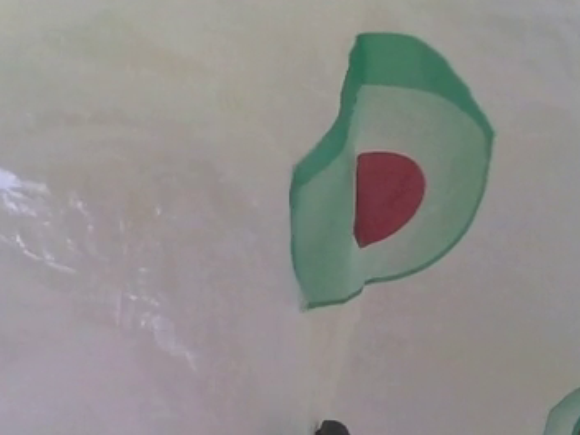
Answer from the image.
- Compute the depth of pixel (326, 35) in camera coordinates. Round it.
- 21 centimeters
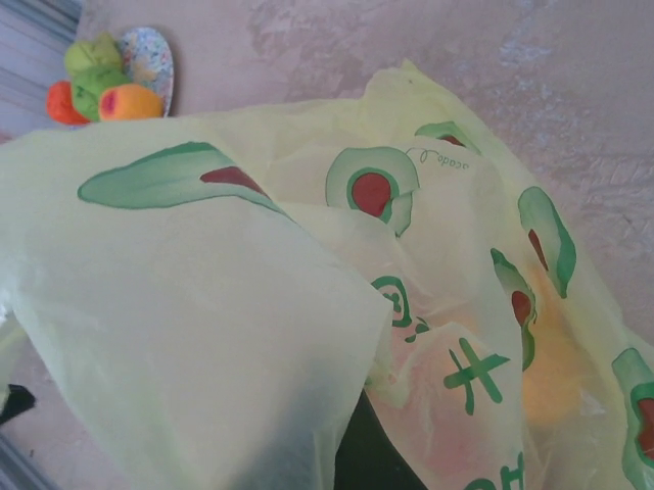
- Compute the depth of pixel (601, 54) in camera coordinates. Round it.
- 24 centimeters
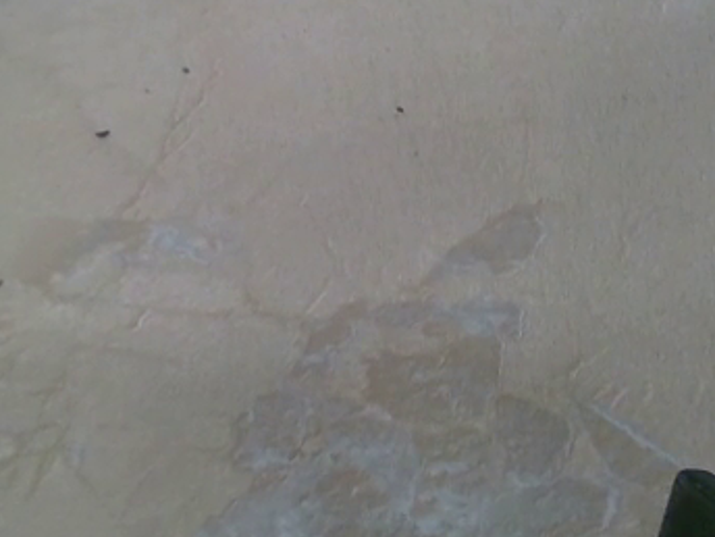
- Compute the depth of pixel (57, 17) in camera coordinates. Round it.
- 25 centimeters
